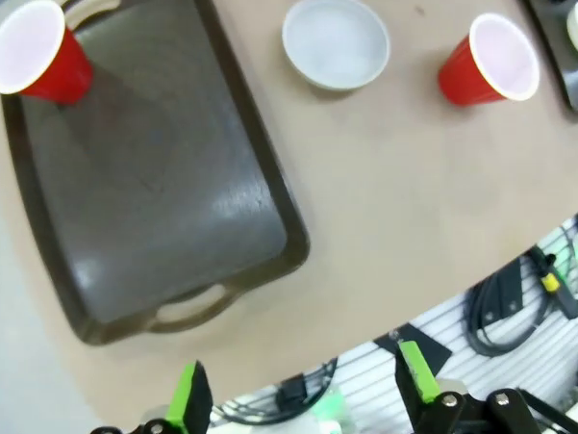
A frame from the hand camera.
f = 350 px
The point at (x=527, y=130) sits 40 cm from the camera.
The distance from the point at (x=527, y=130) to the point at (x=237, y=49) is 40 cm.
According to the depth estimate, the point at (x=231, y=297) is 34 cm from the camera.
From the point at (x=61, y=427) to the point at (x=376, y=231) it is 48 cm.
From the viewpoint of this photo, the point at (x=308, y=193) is 37 cm away.
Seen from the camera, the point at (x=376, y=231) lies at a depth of 38 cm.
